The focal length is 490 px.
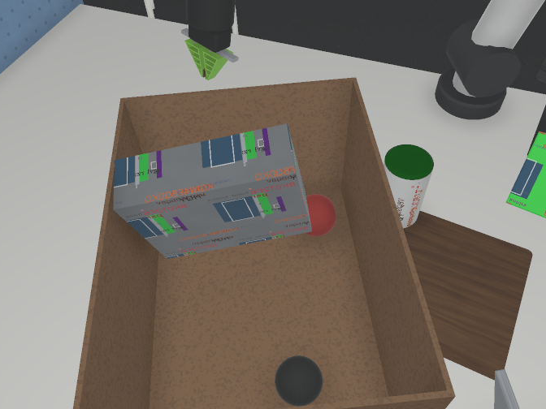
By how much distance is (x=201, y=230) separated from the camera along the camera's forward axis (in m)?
0.601

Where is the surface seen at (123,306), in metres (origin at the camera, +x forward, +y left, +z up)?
(0.533, 0.161, -0.110)

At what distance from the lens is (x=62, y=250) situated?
2.465 feet

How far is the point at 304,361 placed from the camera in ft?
1.886

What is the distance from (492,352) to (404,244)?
10.42 inches

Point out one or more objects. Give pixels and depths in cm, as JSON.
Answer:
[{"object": "can", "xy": [408, 179], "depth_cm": 65.7}, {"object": "ball", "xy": [298, 381], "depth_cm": 55.8}, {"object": "box", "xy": [214, 192], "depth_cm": 52.3}]

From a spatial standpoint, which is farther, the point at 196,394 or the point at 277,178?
the point at 196,394

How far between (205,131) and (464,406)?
476mm

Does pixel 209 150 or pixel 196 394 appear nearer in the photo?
pixel 209 150

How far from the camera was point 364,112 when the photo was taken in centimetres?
59.1

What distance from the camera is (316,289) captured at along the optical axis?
690 millimetres

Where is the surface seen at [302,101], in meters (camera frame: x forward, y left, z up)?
(0.648, -0.039, 0.136)

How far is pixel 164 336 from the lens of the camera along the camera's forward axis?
0.656 meters

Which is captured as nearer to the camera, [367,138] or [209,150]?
[209,150]

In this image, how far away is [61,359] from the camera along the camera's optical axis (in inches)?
25.42

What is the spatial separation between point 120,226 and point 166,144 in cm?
17.3

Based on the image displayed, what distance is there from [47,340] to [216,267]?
244 millimetres

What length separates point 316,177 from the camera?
2.529ft
